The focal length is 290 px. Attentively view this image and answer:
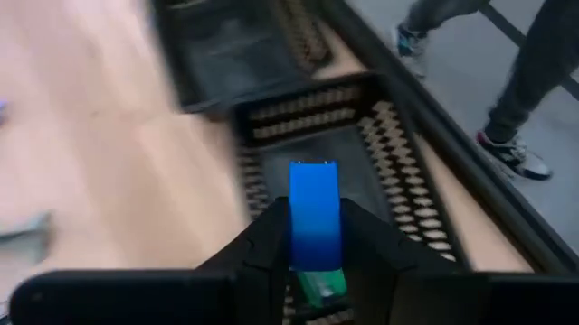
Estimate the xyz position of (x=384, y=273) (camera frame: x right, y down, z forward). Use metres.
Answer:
(0.022, 0.025, 0.065)

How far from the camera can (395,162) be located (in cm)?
19.9

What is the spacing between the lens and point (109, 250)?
203mm

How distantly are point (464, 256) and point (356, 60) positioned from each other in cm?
17.4

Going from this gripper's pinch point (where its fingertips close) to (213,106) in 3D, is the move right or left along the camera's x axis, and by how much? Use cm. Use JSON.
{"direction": "left", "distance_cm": 5.7}

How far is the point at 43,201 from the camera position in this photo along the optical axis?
0.696ft

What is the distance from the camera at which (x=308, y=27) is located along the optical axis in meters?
0.217

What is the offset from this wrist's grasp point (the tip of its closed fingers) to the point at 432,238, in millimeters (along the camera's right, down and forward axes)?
(77, 28, 67)

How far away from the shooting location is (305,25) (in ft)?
0.723

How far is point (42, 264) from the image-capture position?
0.199 m

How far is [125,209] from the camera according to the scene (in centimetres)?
21.2

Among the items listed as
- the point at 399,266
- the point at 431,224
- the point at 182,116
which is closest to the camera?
the point at 399,266

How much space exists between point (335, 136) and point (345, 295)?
0.116 metres

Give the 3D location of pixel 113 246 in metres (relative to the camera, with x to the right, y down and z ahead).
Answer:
(-0.122, 0.059, 0.204)

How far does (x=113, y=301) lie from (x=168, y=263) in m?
0.187

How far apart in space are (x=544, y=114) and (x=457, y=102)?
31.5 centimetres

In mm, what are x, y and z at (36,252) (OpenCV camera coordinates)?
(-174, 63, 201)

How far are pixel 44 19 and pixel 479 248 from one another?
40.8cm

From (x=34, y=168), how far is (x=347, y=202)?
0.243m

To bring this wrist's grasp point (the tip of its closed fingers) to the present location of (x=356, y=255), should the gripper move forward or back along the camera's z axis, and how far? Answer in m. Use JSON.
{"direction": "back", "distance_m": 0.027}

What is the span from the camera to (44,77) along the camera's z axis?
24.3 centimetres

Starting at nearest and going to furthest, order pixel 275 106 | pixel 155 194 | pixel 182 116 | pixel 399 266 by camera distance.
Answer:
1. pixel 399 266
2. pixel 275 106
3. pixel 155 194
4. pixel 182 116

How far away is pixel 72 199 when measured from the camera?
21.3 centimetres

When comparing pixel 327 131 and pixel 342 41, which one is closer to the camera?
pixel 327 131

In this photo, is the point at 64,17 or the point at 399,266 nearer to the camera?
the point at 399,266

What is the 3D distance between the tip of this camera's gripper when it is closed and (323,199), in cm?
1.4

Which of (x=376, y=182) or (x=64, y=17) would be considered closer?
(x=376, y=182)
